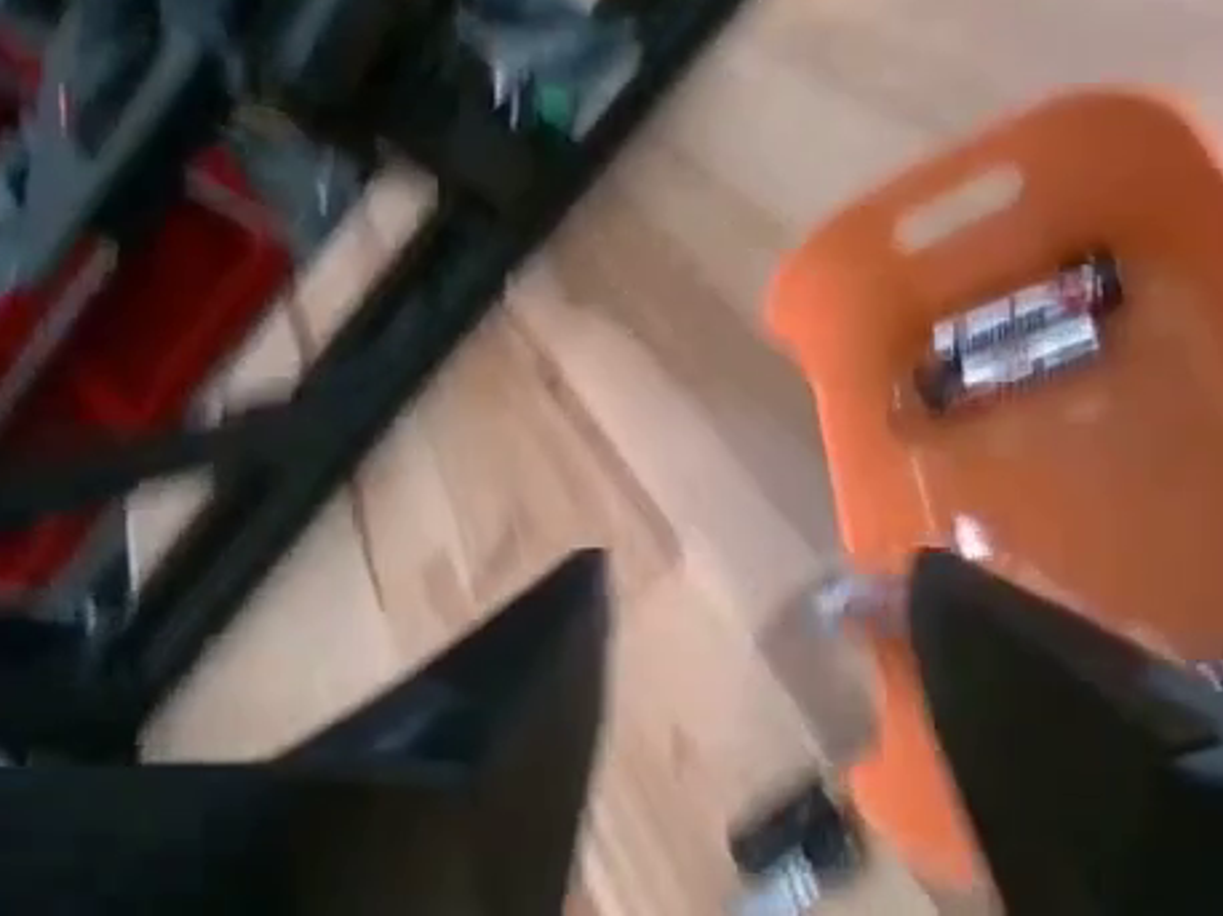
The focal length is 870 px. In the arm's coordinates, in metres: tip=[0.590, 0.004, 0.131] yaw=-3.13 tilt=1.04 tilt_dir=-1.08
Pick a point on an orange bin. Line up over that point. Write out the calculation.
Orange bin: pixel (1186, 490)
Spot straight below the gripper: (1084, 738)
Error right in the picture ≈ 0.036 m
Error up in the picture ≈ 0.052 m
Picture right, in the arm's axes = (cos(yaw), sin(yaw)) = (cos(-3.13), sin(-3.13)) = (-1.000, -0.012)
Picture up, in the arm's axes = (-sin(yaw), cos(yaw)) = (0.012, -1.000)
Move = error right · picture right + error up · picture up = 0.036 · (-1.000, -0.012) + 0.052 · (0.012, -1.000) = (-0.035, -0.052) m
New position = tip + move = (0.590, 0.004) + (-0.035, -0.052) = (0.555, -0.048) m
Length of the move = √((-0.035)² + (-0.052)²) = 0.063 m
Lined up already (within 0.02 m)? 0.063 ≥ 0.02, so no
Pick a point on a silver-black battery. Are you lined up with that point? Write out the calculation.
Silver-black battery: pixel (959, 377)
Spot straight below the gripper: (1084, 738)
Error right in the picture ≈ -0.008 m
Error up in the picture ≈ 0.092 m
Picture right, in the arm's axes = (cos(yaw), sin(yaw)) = (cos(-3.13), sin(-3.13)) = (-1.000, -0.012)
Picture up, in the arm's axes = (-sin(yaw), cos(yaw)) = (0.012, -1.000)
Move = error right · picture right + error up · picture up = -0.008 · (-1.000, -0.012) + 0.092 · (0.012, -1.000) = (0.009, -0.092) m
New position = tip + move = (0.590, 0.004) + (0.009, -0.092) = (0.599, -0.088) m
Length of the move = √(0.009² + (-0.092)²) = 0.092 m
Lined up (within 0.02 m)? 0.092 ≥ 0.02, so no
